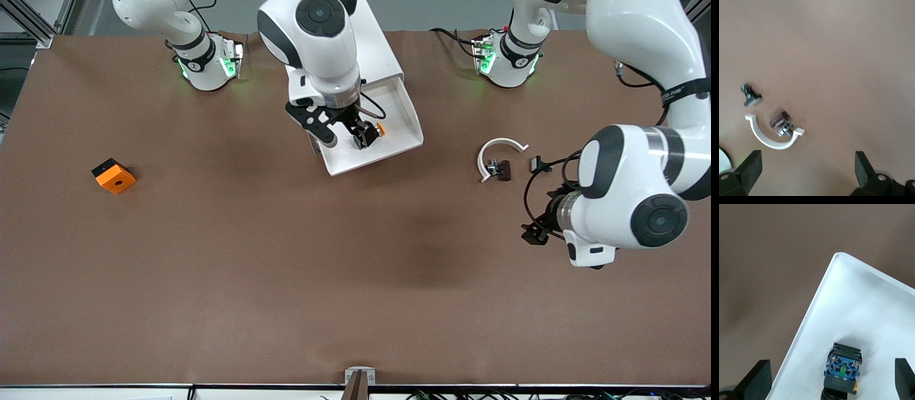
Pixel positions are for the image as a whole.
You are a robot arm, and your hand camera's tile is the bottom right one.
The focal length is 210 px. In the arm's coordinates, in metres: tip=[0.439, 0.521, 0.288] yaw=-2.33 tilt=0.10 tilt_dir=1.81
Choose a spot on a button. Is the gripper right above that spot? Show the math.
Button: pixel (842, 373)
Going straight down, the gripper lands at: (840, 324)
Offset right in the image: about 0.004 m
Offset up in the image: about -0.043 m
Image right, in the arm's axes = (cos(yaw), sin(yaw)) = (cos(-2.33), sin(-2.33)) = (-0.688, -0.725)
Image up, in the arm's axes = (-sin(yaw), cos(yaw)) = (0.725, -0.688)
Move = offset right * image right + offset up * image up = 0.004 * (-0.688, -0.725) + (-0.043) * (0.725, -0.688) = (-0.034, 0.027) m
Target = tip + move = (0.439, 0.521) + (-0.034, 0.027) = (0.405, 0.548) m
Distance to move = sqrt((-0.034)^2 + 0.027^2) = 0.043 m
Lined up (within 0.02 m)? 0.043 >= 0.02, so no
